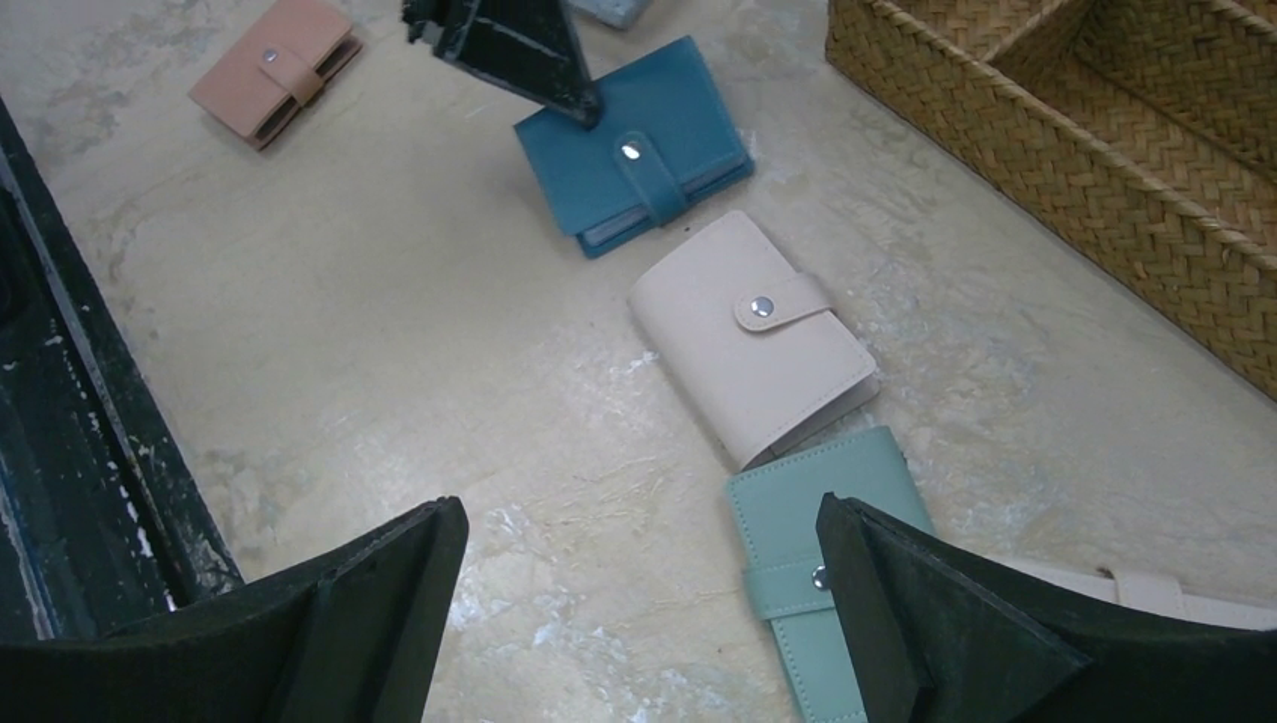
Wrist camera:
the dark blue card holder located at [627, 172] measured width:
103 millimetres
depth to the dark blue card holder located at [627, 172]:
336 millimetres
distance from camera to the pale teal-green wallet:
274 millimetres
